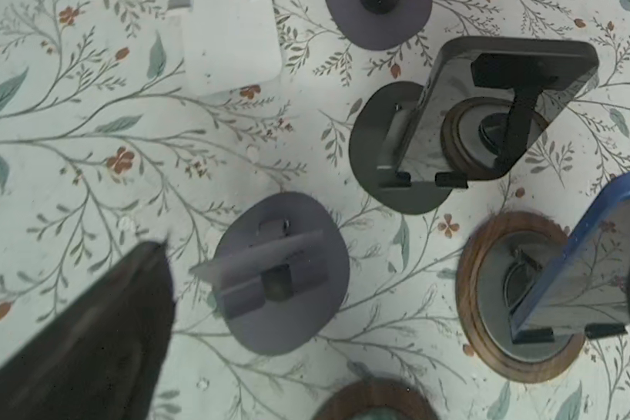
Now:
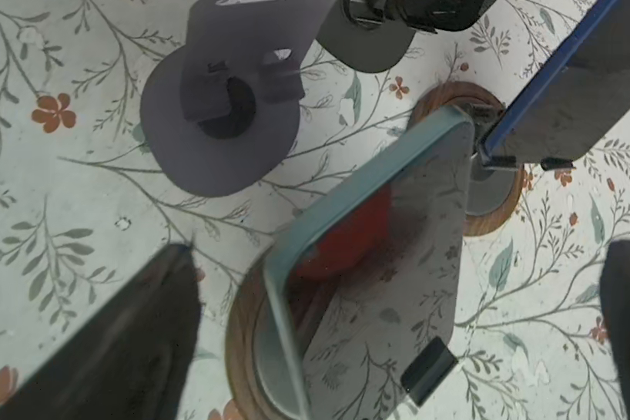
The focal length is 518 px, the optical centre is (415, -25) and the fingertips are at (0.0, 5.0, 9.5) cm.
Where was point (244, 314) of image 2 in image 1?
out of view
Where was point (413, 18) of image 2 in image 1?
[444, 174]
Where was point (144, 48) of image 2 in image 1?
[212, 220]
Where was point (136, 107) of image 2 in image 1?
[208, 276]
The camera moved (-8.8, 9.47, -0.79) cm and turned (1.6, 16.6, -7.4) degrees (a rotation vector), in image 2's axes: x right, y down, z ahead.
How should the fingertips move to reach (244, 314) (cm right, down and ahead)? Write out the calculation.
Match in image 1: out of view, so can't triangulate
Estimated depth: about 25.2 cm
Right of the camera: about -8.3 cm
Down from the camera: about 15.5 cm
From the fingertips = (right, down, depth) - fingertips = (-8.3, 15.5, 25.2) - (0.0, 5.0, 9.5) = (-8.3, 10.5, 15.7) cm
Between the fingers? no
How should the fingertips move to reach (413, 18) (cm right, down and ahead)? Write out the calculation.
Match in image 1: (444, 174)
Lens distortion: small
Without the rotation = (444, 174) rotated by (-1.6, -16.6, 7.4) degrees = (263, 190)
Disparity in y = 190 - 18 = 172 px
Pixels from centre = 190 - (-25) = 215 px
Depth = (focal length * move down - pixels from centre * move ahead) / disparity = (518 * 9.47 - 215 * (-0.79)) / 172 = (4905.46 - (-169.85)) / 172 = 5075.31 / 172 = 29.5 cm
Right of the camera = (x - centre x) * depth / focal length = (413 - 415) * 29.5 / 518 = -0.1 cm
Down from the camera = (y - centre y) * depth / focal length = (18 - (-25)) * 29.5 / 518 = 2.4 cm
From the fingertips = (right, down, depth) - fingertips = (-0.1, 2.4, 29.5) - (0.0, 5.0, 9.5) = (-0.1, -2.6, 20.0) cm
Between the fingers? no
